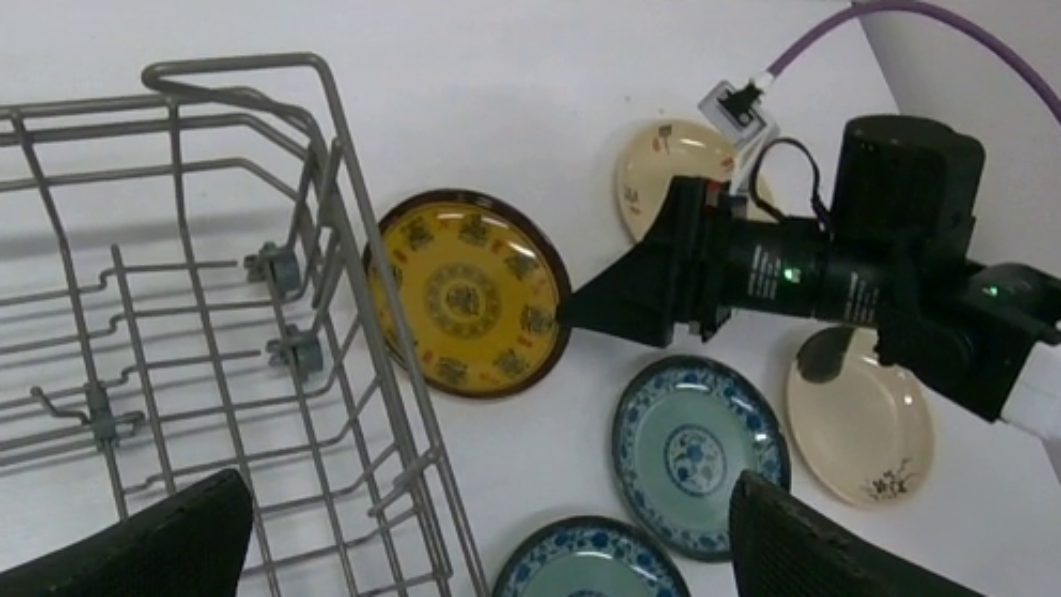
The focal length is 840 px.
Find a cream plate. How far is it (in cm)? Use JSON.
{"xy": [863, 426], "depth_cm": 68.2}
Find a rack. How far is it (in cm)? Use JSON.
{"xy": [78, 330], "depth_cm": 47.3}
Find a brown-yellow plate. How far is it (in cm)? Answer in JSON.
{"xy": [482, 281], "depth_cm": 58.3}
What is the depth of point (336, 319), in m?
0.534
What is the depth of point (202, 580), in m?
0.125
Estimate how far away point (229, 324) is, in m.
0.508
